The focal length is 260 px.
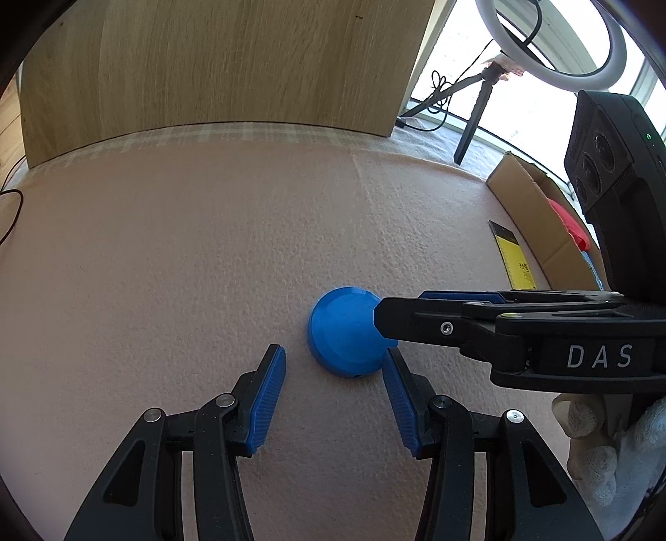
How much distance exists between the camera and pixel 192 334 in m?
0.13

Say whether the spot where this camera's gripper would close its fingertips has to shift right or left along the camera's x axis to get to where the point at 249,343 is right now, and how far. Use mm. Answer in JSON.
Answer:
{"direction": "left", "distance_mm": 47}

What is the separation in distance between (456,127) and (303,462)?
0.64 metres

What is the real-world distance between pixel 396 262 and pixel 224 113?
0.27 metres

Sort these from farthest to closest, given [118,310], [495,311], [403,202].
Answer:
[403,202] > [118,310] > [495,311]

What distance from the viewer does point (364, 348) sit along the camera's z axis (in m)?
0.14

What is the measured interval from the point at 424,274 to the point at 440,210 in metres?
0.10

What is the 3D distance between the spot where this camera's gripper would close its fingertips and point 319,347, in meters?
0.009

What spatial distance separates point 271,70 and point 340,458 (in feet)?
1.20

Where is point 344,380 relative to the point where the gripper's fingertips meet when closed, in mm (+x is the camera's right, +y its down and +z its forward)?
(6, 20, 12)

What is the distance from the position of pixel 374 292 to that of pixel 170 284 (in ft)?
0.45

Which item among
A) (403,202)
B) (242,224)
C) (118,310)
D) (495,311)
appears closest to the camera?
(495,311)

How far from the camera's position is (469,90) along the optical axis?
16.32 inches

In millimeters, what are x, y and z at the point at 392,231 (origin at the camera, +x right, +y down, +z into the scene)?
(52, -47, 216)

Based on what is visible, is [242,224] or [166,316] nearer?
[166,316]

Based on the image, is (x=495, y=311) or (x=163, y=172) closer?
(x=495, y=311)

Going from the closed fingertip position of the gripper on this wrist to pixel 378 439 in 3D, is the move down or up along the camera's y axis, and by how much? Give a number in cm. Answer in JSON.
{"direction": "down", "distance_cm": 5.3}

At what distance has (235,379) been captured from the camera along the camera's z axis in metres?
0.12

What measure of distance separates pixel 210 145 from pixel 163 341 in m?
0.21

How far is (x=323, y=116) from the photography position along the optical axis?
283 millimetres

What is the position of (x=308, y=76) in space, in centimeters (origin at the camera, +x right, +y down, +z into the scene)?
(-3.0, -25.0, 23.3)

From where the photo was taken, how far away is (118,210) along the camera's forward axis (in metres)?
0.15

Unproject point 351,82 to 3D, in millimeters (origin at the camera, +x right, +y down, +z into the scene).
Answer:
(22, -254, 249)

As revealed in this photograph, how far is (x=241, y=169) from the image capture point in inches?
8.24

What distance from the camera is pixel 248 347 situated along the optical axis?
0.14 m

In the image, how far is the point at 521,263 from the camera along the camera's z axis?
10.14 inches

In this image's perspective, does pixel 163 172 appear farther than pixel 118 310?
Yes
